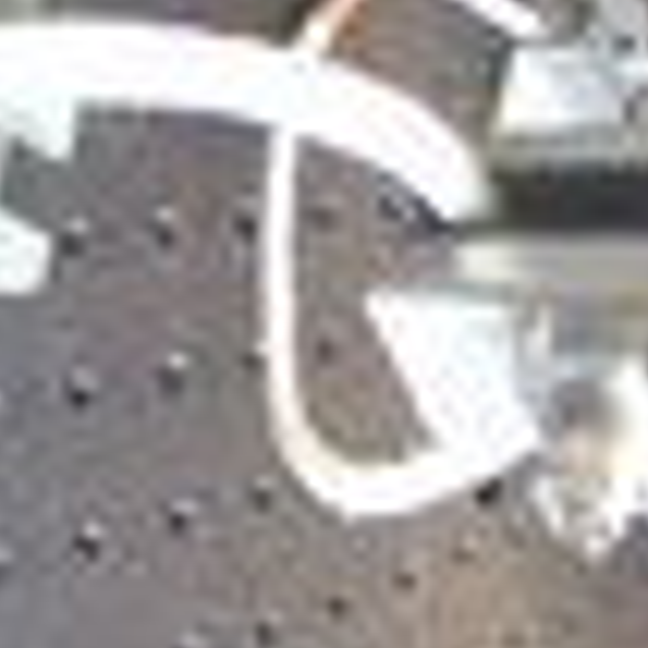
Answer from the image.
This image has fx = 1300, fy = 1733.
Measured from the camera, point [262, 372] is 12.3 inches away.
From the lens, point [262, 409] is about 12.3 inches away.
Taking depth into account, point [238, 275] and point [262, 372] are 0.8 inches apart.
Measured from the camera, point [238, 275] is 12.1 inches away.
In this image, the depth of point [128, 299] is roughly 11.2 inches.
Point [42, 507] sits 10.6 inches from the camera.
